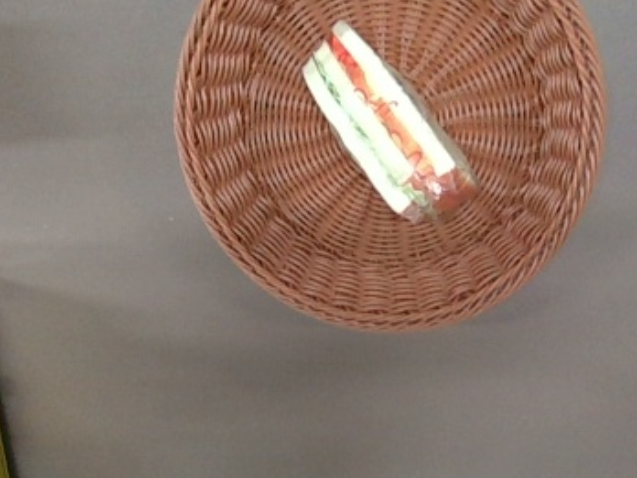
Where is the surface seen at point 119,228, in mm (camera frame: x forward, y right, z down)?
(598, -158, -7)

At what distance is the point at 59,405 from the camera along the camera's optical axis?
2.125 feet

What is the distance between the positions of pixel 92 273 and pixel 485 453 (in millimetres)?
368

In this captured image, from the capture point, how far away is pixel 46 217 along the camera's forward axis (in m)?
0.60

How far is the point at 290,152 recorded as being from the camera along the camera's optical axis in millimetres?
550

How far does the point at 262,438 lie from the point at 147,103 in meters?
0.29

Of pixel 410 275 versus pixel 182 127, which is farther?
pixel 410 275

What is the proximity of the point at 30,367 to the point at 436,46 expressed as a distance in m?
0.44

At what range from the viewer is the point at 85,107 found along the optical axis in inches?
22.75

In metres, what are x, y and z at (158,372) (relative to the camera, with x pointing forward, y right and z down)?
(0.626, -0.138, 0.117)

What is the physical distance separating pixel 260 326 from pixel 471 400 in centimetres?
18.9

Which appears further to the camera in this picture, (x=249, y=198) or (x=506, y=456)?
(x=506, y=456)

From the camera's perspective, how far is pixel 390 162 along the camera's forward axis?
0.43 m

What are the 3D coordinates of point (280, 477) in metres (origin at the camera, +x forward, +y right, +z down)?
(0.635, -0.034, 0.217)

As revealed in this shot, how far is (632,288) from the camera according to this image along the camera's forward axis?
54.5 centimetres

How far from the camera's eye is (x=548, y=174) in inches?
19.97

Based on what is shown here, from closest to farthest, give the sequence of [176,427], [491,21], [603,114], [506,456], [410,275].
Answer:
[603,114], [491,21], [410,275], [506,456], [176,427]

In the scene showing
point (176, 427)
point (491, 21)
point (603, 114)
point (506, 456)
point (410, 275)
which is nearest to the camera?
point (603, 114)

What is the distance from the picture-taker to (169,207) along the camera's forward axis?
1.927 feet

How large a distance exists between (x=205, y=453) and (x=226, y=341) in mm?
113

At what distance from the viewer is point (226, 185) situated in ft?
1.76

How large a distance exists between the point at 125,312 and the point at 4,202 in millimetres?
127

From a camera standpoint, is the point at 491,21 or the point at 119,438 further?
the point at 119,438
